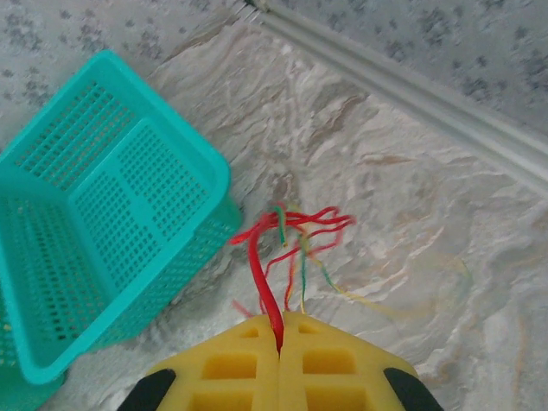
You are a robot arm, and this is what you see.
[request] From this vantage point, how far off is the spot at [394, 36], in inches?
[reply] 16
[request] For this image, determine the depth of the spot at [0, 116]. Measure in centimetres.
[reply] 50
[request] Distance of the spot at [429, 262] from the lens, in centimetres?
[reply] 30
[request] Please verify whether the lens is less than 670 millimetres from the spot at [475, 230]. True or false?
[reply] True
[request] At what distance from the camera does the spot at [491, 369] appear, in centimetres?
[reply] 25
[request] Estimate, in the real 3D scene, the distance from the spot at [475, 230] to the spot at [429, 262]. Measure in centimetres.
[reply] 5
